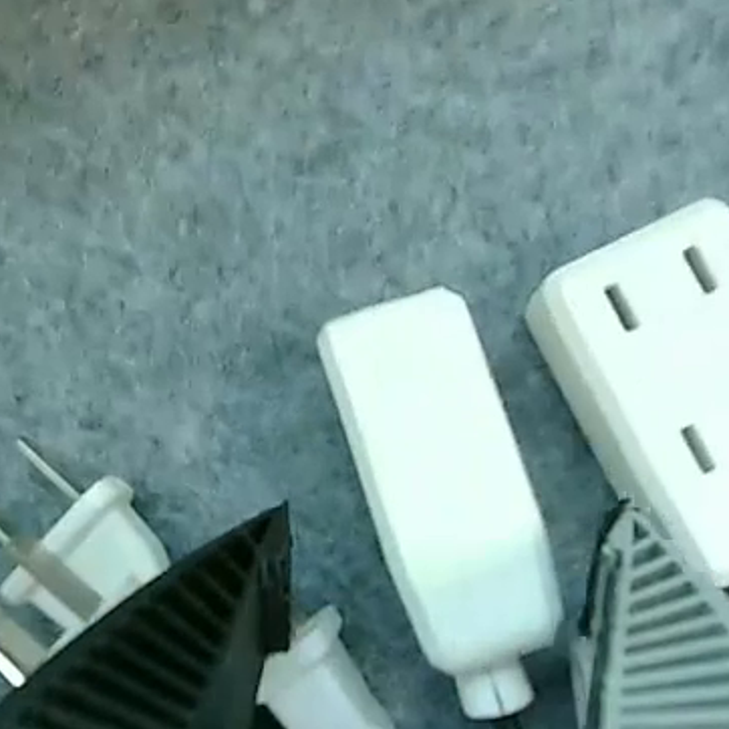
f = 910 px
the white outlet block grip opening - 2.2 cm
Distance (the white two-prong plug seen at (69, 554), the white outlet block seen at (440, 482)) - 5.8 cm
the white outlet block max extent - 6.1 cm
